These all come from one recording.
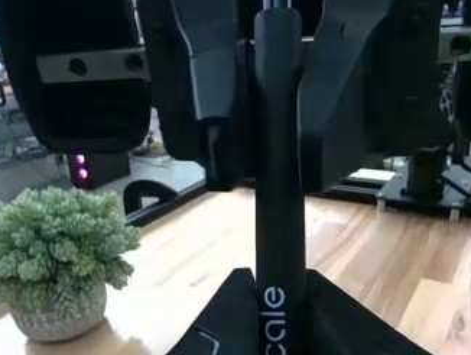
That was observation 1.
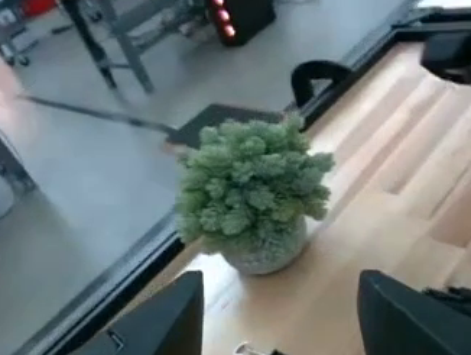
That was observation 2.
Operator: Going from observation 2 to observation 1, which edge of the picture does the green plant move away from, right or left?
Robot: Right
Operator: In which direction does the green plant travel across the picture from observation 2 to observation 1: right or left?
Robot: Left
